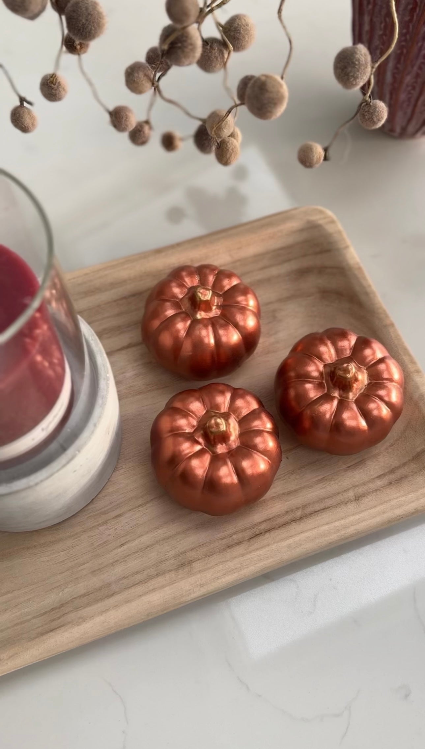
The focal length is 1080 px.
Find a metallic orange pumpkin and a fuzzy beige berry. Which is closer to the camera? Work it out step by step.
Metallic orange pumpkin: pixel (215, 449), depth ≈ 60.6 cm
Fuzzy beige berry: pixel (266, 97), depth ≈ 49.5 cm
Compare the depths: 49.5 < 60.6
Closer: fuzzy beige berry
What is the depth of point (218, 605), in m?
0.637
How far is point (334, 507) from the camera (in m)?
0.620
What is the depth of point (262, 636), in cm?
62.9
